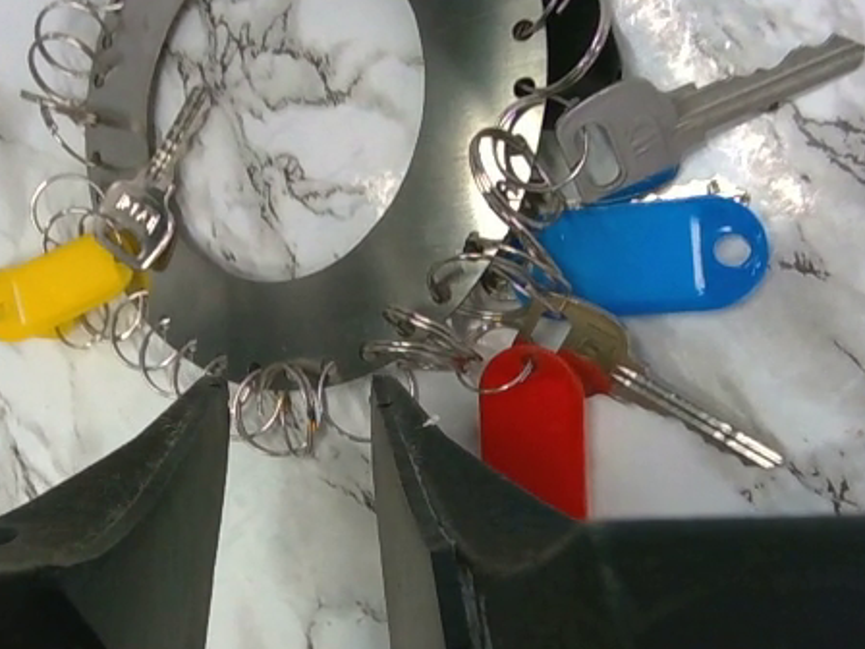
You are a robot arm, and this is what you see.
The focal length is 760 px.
[request] A bar sliding in from the right side of the image would reach which one last, the red-tagged key at pixel (x=535, y=418) or the yellow-tagged key at pixel (x=33, y=298)?
[reply] the yellow-tagged key
[request] To make 'the blue-tagged key at pixel (x=694, y=253) is ___ the camera than the yellow-tagged key at pixel (x=33, y=298)' false, which would you put in the blank, farther from or closer to?
[reply] farther from
[request] Trimming the image upward from its lower edge, which of the blue-tagged key at pixel (x=694, y=253) or the red-tagged key at pixel (x=535, y=418) is the first to be trimmed off?
[reply] the red-tagged key
[request] If this photo were rotated 90 degrees clockwise, would the yellow-tagged key at pixel (x=33, y=298) end up below or above the red-tagged key at pixel (x=535, y=418)?
[reply] above
[request] Suppose two grippers wait at opposite side edges of the image. Which one, left or right, has the longer reach to the blue-tagged key at pixel (x=694, y=253)?
[reply] left
